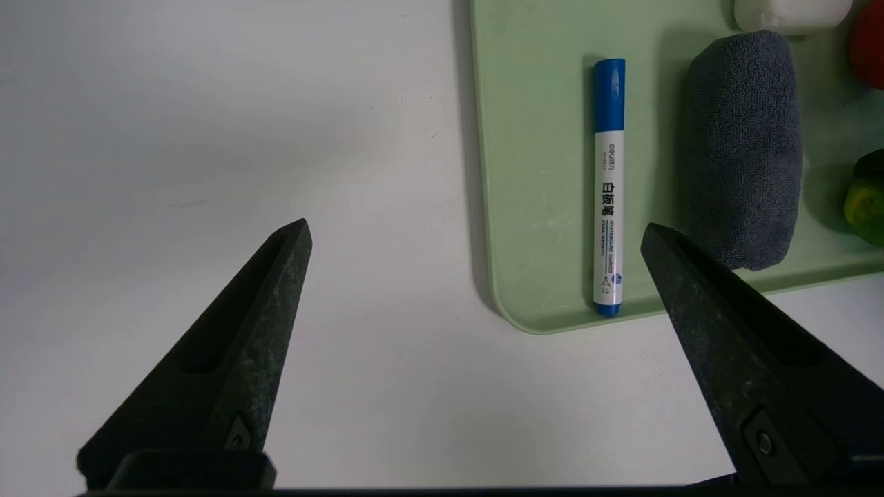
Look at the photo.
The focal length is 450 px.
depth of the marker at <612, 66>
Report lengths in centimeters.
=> 23.7 centimeters
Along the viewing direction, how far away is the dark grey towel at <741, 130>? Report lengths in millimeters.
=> 232 millimeters
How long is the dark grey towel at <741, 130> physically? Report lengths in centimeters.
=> 12.1 centimeters
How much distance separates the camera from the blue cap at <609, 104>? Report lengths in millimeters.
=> 241 millimeters
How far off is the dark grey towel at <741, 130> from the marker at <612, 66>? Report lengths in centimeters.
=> 7.5 centimeters
